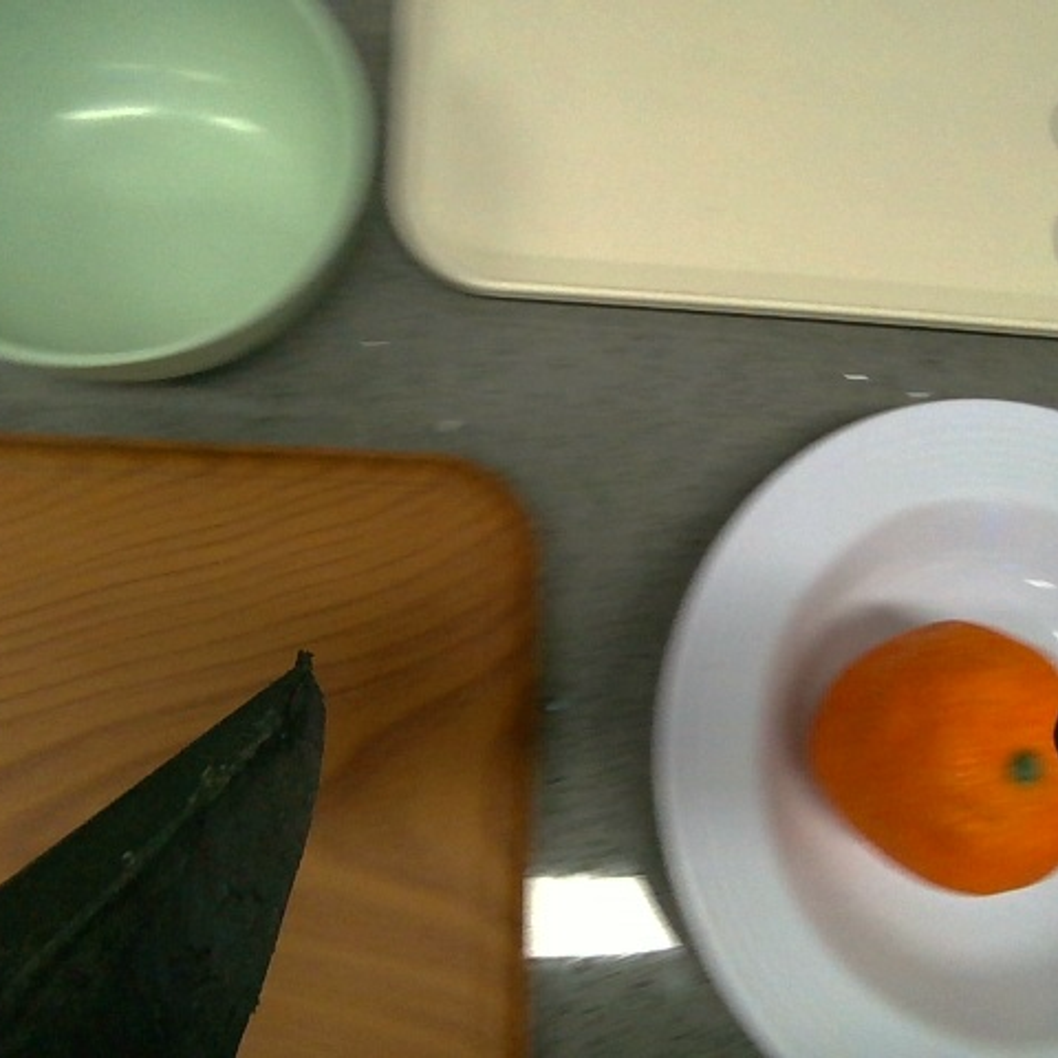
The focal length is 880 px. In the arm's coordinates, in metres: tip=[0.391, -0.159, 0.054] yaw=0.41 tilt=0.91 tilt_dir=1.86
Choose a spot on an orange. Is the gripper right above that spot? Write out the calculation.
Orange: at (933, 750)
Where the gripper would land: (530, 811)
Gap right in the picture ≈ 0.091 m
Gap up in the picture ≈ 0.013 m
Picture right, in the arm's axes = (cos(yaw), sin(yaw)) = (cos(0.41), sin(0.41)) = (0.917, 0.399)
Picture up, in the arm's axes = (-sin(yaw), cos(yaw)) = (-0.399, 0.917)
Move = gap right · picture right + gap up · picture up = 0.091 · (0.917, 0.399) + 0.013 · (-0.399, 0.917) = (0.078, 0.048) m
New position = tip + move = (0.391, -0.159) + (0.078, 0.048) = (0.469, -0.111) m
Length of the move = √(0.078² + 0.048²) = 0.092 m
Lined up (within 0.02 m)? 0.092 ≥ 0.02, so no
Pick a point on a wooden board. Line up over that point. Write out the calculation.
Wooden board: at (104, 596)
Where the gripper would land: (530, 811)
Gap right in the picture ≈ -0.122 m
Gap up in the picture ≈ 0.052 m
Picture right, in the arm's axes = (cos(yaw), sin(yaw)) = (cos(0.41), sin(0.41)) = (0.917, 0.399)
Picture up, in the arm's axes = (-sin(yaw), cos(yaw)) = (-0.399, 0.917)
Move = gap right · picture right + gap up · picture up = -0.122 · (0.917, 0.399) + 0.052 · (-0.399, 0.917) = (-0.133, -0.001) m
New position = tip + move = (0.391, -0.159) + (-0.133, -0.001) = (0.258, -0.160) m
Length of the move = √((-0.133)² + (-0.001)²) = 0.133 m
Lined up before the move (within 0.02 m)? 0.133 ≥ 0.02, so no
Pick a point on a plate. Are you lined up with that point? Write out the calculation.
Plate: at (1021, 519)
Where the gripper would land: (530, 811)
Gap right in the picture ≈ 0.150 m
Gap up in the picture ≈ 0.092 m
Picture right, in the arm's axes = (cos(yaw), sin(yaw)) = (cos(0.41), sin(0.41)) = (0.917, 0.399)
Picture up, in the arm's axes = (-sin(yaw), cos(yaw)) = (-0.399, 0.917)
Move = gap right · picture right + gap up · picture up = 0.150 · (0.917, 0.399) + 0.092 · (-0.399, 0.917) = (0.101, 0.144) m
New position = tip + move = (0.391, -0.159) + (0.101, 0.144) = (0.492, -0.015) m
Length of the move = √(0.101² + 0.144²) = 0.176 m
Lined up (within 0.02 m)? 0.176 ≥ 0.02, so no
